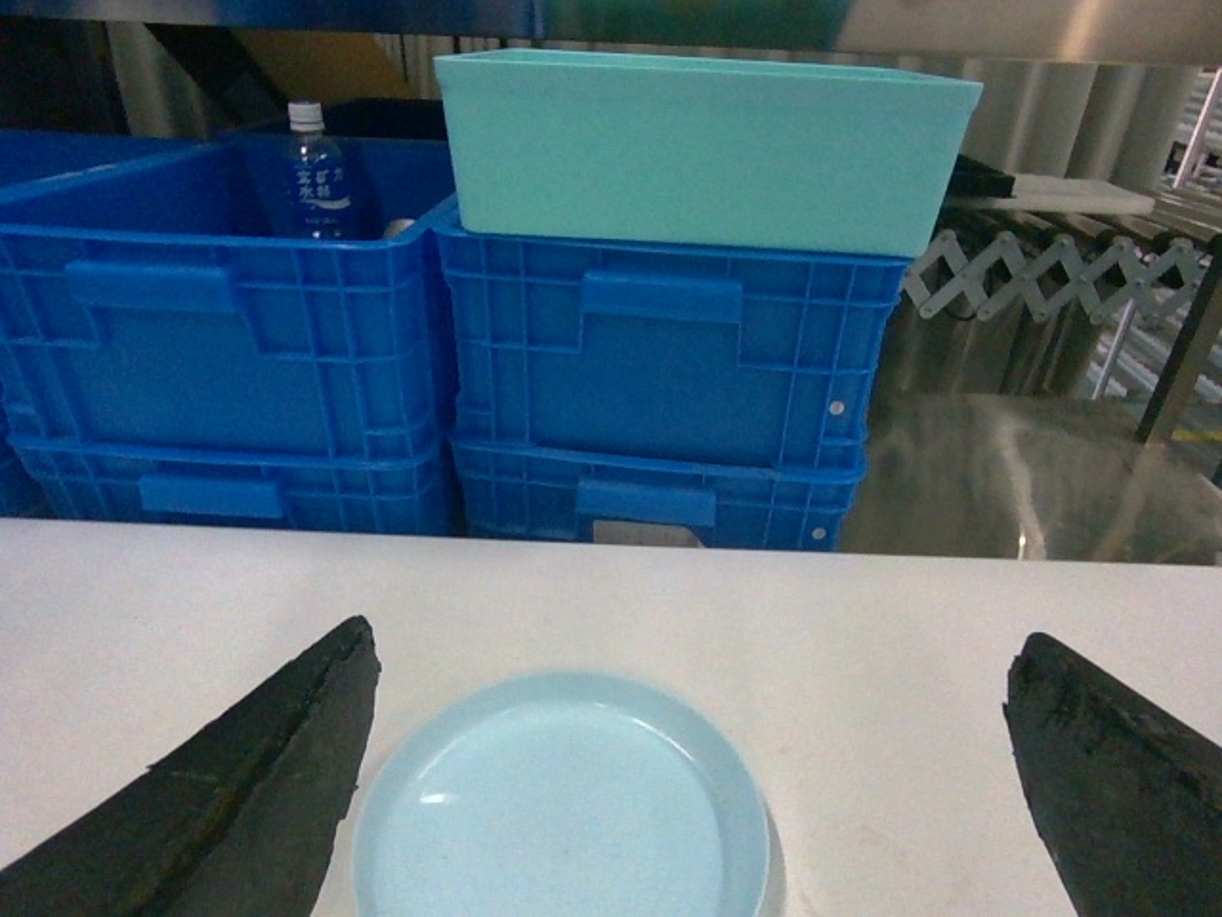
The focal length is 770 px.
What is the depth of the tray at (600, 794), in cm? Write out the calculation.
Actual size ≈ 18.7 cm
Edges: (367, 794), (758, 794)
Size in the image = 758 − 367 = 391 px
Distance from the camera = focal length × actual size ÷ size in the image = 770 × 18.7 ÷ 391 = 36.8 cm
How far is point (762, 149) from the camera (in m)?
0.455
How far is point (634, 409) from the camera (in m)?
0.556
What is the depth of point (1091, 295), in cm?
142.0
